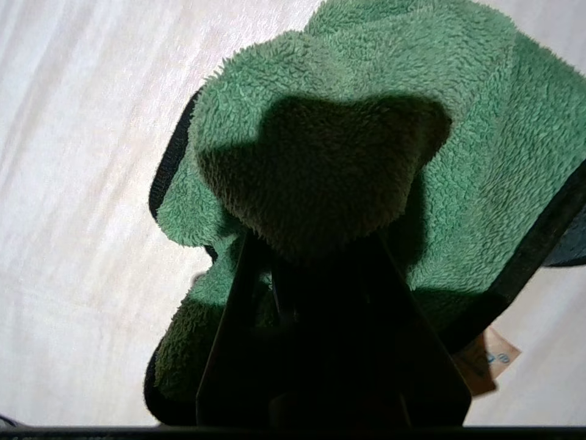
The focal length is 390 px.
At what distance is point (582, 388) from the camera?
0.560 feet

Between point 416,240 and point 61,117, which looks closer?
point 416,240

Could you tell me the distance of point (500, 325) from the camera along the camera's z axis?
168 mm

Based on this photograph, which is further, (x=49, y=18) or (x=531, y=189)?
(x=49, y=18)

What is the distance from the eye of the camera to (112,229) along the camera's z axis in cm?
16.7

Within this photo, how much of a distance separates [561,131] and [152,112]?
141 millimetres

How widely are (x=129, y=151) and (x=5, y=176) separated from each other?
5.7 centimetres

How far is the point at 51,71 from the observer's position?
15.9 centimetres

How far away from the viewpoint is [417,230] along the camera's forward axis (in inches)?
4.59

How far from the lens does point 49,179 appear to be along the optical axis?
0.541 ft

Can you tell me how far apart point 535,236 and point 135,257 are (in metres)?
0.148

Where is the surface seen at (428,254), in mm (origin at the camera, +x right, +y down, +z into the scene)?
(40, 10, 118)

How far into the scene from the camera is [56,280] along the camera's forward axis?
6.72 inches

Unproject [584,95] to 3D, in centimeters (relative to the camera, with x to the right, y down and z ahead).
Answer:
(7.4, -3.2, 10.2)

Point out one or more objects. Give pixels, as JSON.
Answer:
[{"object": "cloth", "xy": [351, 141]}]

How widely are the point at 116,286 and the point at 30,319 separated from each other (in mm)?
45

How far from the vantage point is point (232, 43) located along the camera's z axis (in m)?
0.156

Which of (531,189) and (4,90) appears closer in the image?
(531,189)
